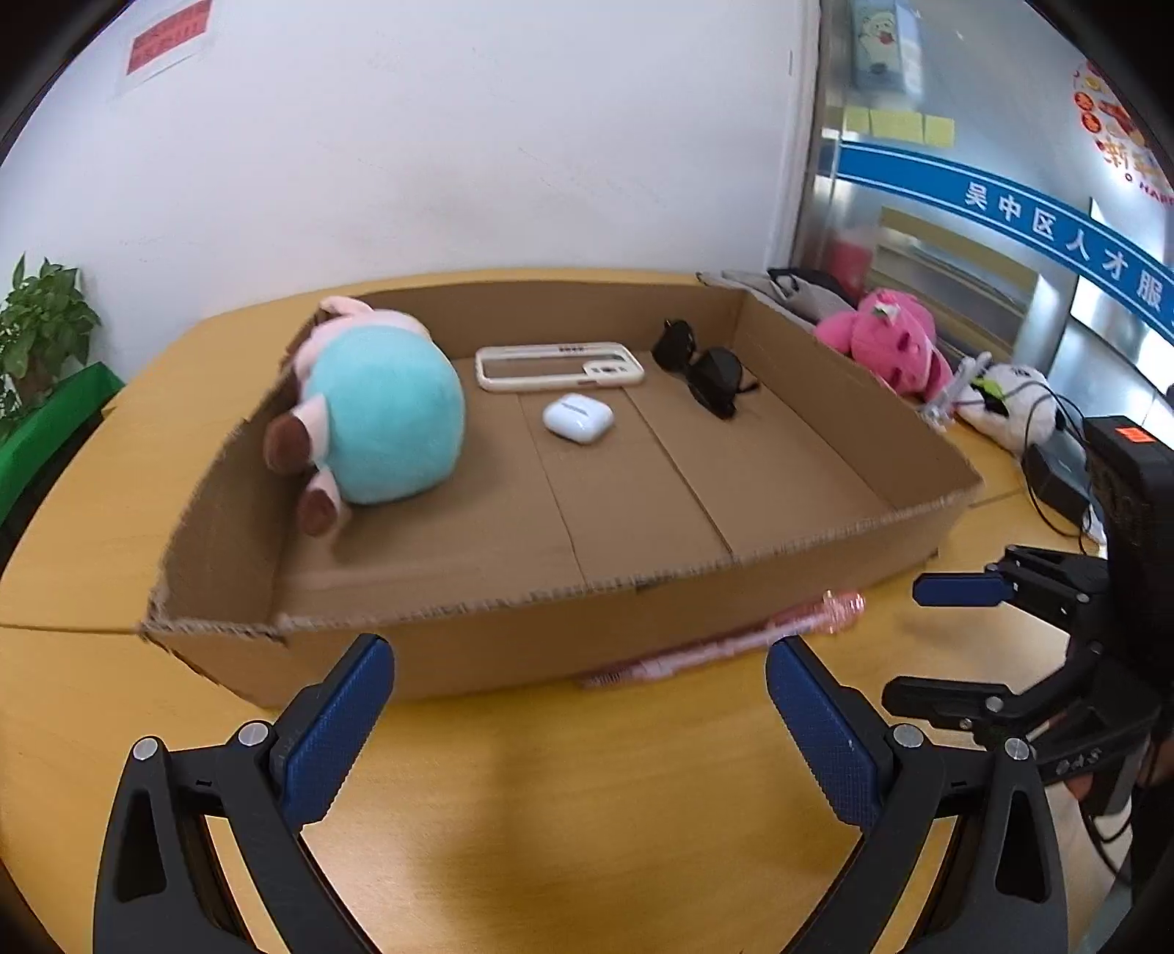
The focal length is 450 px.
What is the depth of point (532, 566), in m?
0.231
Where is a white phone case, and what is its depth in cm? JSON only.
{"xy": [558, 366], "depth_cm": 40.2}
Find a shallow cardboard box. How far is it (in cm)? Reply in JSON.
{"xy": [558, 624], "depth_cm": 13.9}
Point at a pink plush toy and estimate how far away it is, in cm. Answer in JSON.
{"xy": [892, 342], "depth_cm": 44.8}
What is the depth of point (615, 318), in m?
0.430
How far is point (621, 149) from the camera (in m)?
0.685
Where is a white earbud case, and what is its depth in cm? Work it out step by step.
Position in the image: (578, 419)
Endpoints: (547, 406), (608, 430)
Span in the image = √((608 - 547)² + (430 - 406)²) = 66 px
True span ≈ 4.8 cm
Depth = focal length · true span / span in the image = 450 · 4.8 / 66 = 32.7 cm
